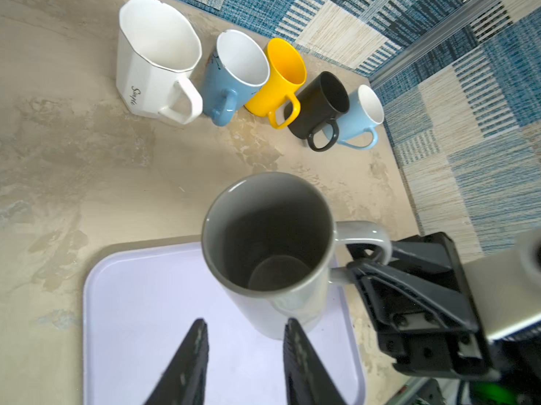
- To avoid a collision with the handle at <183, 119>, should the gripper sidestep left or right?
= right
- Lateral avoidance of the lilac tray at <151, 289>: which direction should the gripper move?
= right
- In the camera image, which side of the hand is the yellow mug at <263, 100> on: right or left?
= right
